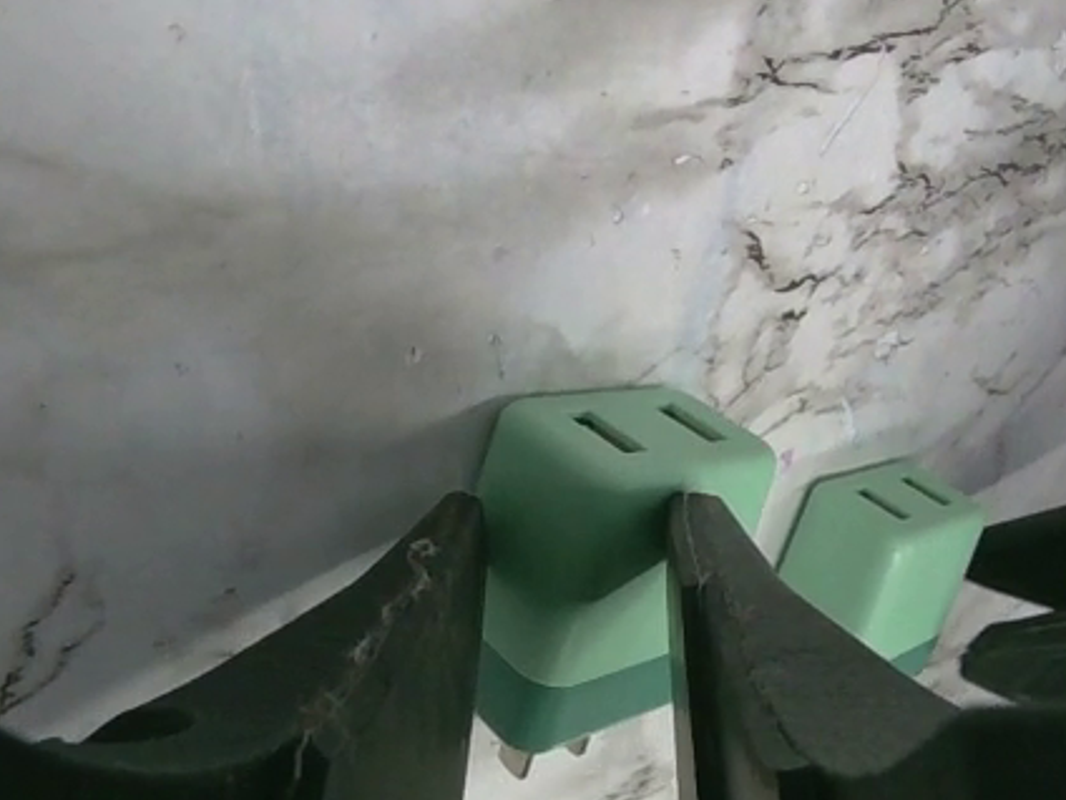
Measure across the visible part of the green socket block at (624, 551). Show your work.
Real size ≈ 4.9 cm
Edge pixels: (623, 391), (627, 718)
Size in pixels = √((627 - 623)² + (718 - 391)²) = 327 px
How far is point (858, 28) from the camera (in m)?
0.17
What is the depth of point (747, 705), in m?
0.08
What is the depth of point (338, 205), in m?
0.12
